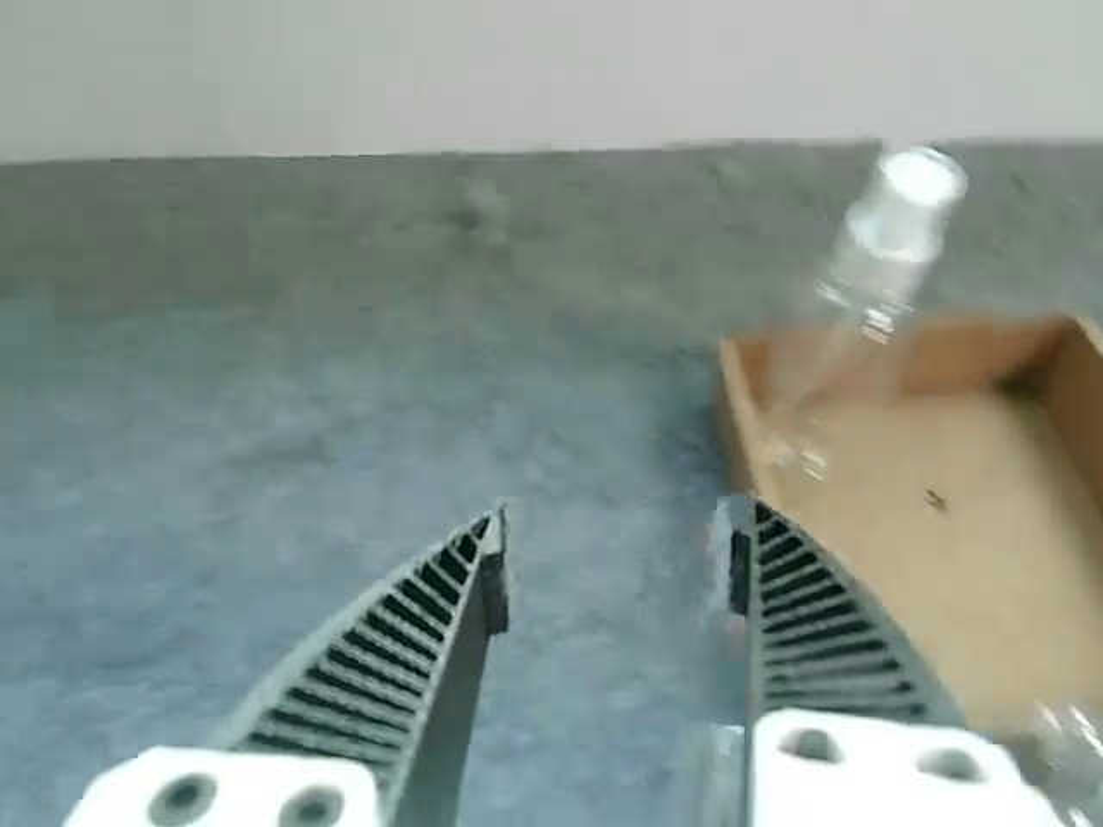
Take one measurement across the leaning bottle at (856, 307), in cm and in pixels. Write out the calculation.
Physical span ≈ 3.4 cm
Edges: (807, 282), (904, 332)
Span in pixels = √((904 − 807)² + (332 − 282)²) = 109 px
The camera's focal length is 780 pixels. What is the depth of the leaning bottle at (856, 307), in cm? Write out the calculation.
Distance from the camera = focal length × physical span / span in pixels = 780 × 3.4 / 109 = 24.3 cm
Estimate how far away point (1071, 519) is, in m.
0.307
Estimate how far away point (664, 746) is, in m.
0.259
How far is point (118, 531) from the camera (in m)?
0.303
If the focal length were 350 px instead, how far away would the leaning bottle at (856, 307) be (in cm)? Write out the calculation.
Distance from the camera = focal length × physical span / span in pixels = 350 × 3.4 / 109 = 10.9 cm
